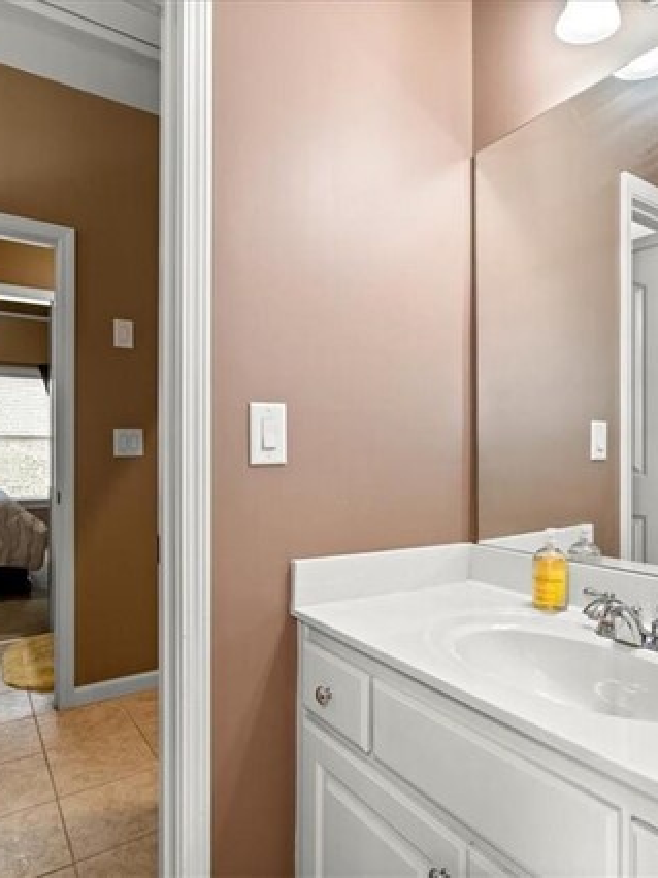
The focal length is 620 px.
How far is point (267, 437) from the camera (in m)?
1.30
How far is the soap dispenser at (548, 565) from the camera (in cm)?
134.2
